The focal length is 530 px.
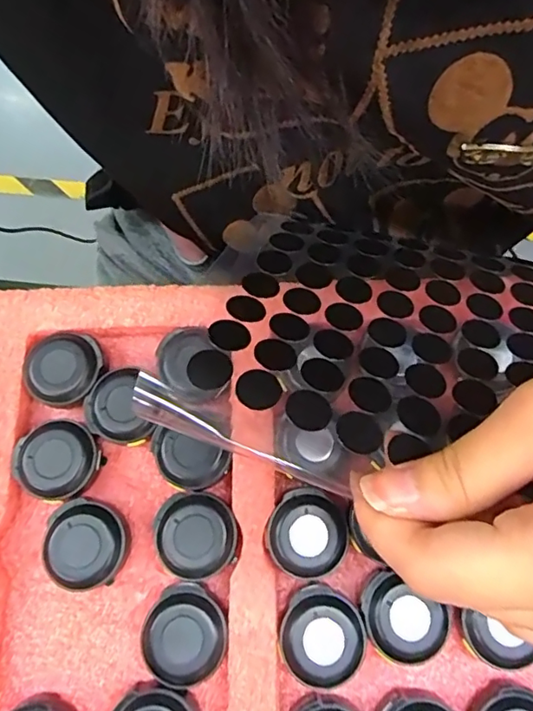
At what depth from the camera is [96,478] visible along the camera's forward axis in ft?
0.695

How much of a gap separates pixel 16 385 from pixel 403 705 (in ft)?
0.585

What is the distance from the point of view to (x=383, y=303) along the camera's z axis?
19.4 centimetres

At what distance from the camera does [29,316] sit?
21.6 centimetres

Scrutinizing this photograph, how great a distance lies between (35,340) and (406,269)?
15.0 cm

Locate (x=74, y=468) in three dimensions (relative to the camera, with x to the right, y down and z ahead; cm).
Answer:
(-7.1, 4.1, 20.3)

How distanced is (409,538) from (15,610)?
15.2cm

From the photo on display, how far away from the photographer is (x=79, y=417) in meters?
0.218

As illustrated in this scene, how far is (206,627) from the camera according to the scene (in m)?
0.188

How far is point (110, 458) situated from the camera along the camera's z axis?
215 millimetres

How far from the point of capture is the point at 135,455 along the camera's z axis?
0.216m

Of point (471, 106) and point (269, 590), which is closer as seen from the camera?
point (471, 106)

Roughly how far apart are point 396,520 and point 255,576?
3.00 inches

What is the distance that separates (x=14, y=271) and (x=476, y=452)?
1.343 metres

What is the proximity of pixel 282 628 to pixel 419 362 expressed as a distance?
0.336 ft

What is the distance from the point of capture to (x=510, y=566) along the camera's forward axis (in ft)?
0.361

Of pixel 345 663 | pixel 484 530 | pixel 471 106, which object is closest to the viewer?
pixel 484 530

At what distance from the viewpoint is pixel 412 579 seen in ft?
0.413

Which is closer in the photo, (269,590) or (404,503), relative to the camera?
(404,503)

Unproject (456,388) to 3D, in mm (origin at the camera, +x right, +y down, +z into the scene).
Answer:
(61, 10, 172)

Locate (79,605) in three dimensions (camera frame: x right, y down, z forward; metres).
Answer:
(-0.067, 0.090, 0.202)

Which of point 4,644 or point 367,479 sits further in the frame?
point 4,644

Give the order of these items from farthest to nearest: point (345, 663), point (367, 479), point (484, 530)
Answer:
point (345, 663) > point (367, 479) > point (484, 530)
